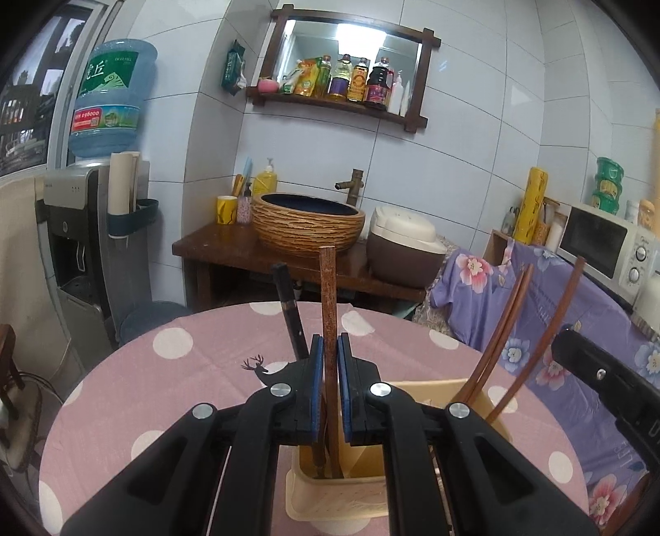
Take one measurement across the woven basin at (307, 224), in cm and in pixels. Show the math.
Real size ~ 34.3 cm
Opposite edges: (251, 217), (359, 235)
Size in the image = sqrt((359 - 251)**2 + (235 - 217)**2) = 109 px
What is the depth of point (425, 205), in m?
1.064
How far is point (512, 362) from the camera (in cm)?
70.6
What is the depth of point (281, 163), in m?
1.002
